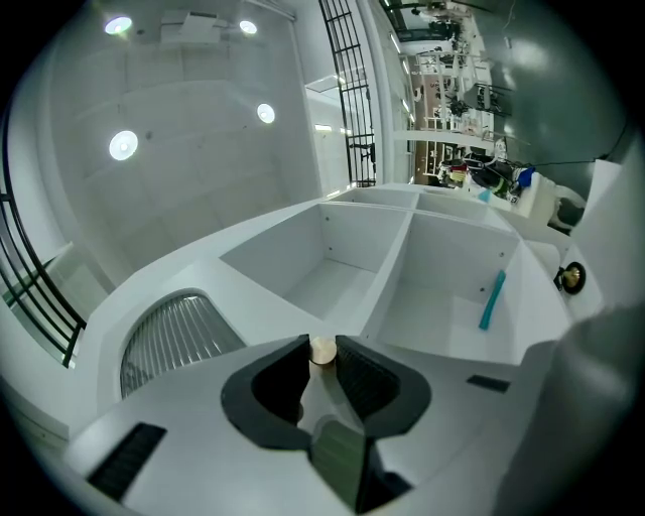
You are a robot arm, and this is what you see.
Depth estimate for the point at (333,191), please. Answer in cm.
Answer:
Depth: 560.5 cm.
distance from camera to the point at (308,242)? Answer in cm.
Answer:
Approximately 53.9 cm.
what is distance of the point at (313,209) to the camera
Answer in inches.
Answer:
About 20.5 in from the camera.
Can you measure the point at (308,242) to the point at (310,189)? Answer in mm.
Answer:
About 5396 mm, straight-line.
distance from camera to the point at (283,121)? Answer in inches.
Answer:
Around 152.7 in.
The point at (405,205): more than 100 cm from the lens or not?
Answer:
No.
